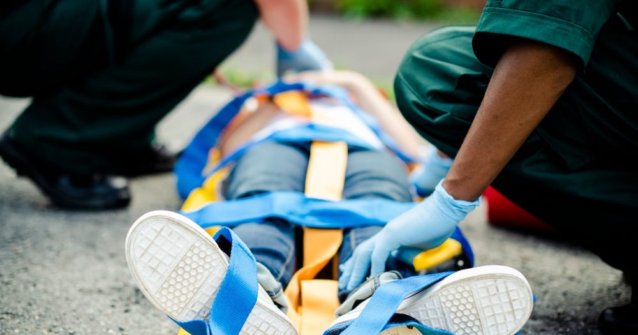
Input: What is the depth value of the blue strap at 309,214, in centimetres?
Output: Approximately 145.8 centimetres
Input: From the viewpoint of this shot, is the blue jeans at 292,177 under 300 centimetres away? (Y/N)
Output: Y
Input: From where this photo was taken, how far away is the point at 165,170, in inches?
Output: Approximately 82.6 inches
